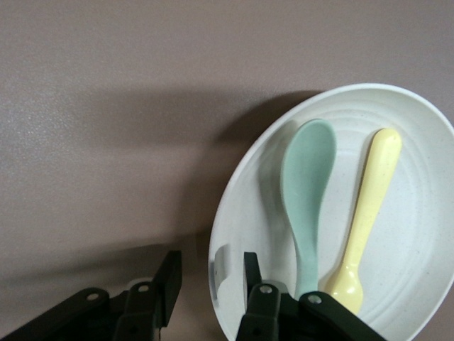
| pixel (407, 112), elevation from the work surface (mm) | 16 |
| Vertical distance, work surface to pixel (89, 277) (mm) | 0 |
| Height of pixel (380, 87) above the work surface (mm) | 23 |
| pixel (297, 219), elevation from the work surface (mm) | 15 |
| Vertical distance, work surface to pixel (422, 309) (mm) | 21 |
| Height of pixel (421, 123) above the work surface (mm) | 17 |
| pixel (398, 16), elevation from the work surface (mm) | 0 |
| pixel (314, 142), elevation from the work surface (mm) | 18 |
